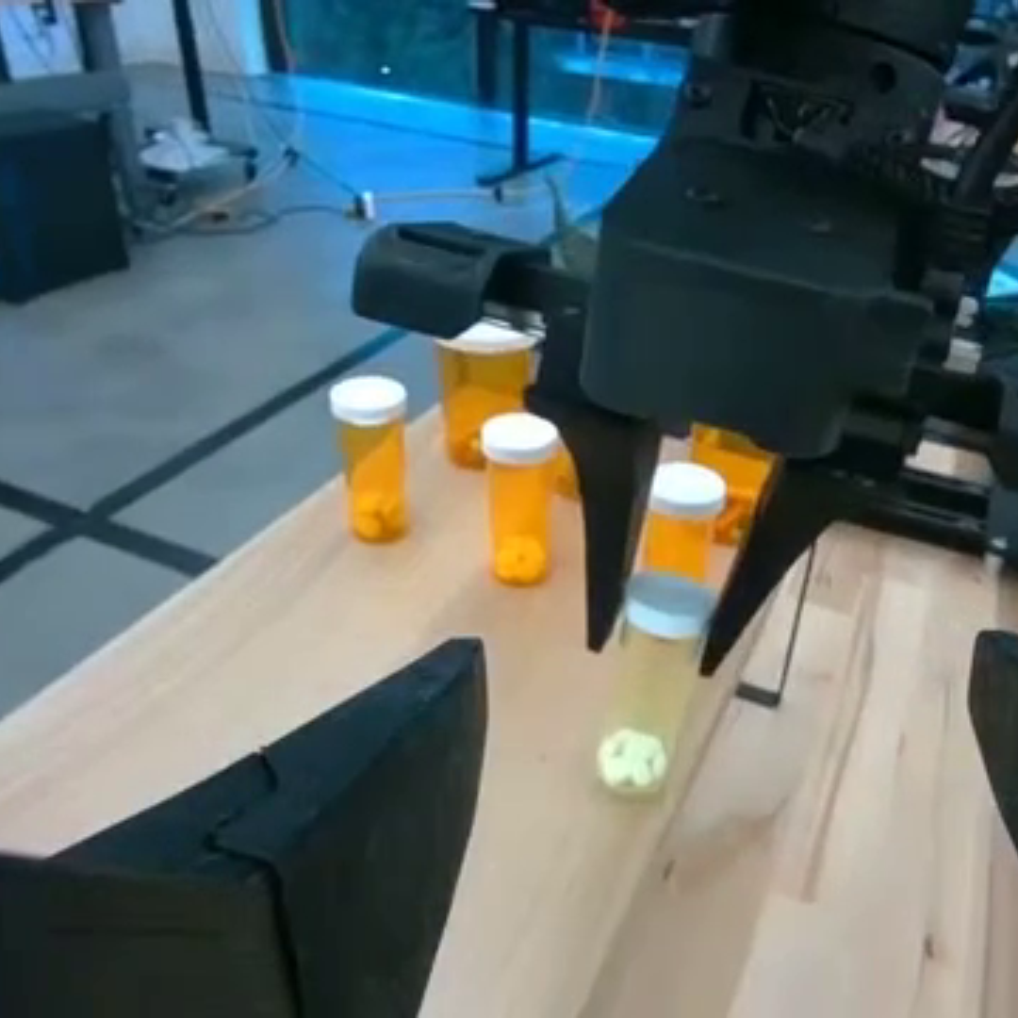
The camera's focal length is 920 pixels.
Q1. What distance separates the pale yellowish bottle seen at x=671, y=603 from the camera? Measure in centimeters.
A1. 24.5 cm

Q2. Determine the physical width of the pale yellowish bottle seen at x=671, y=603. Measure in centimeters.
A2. 2.3 cm

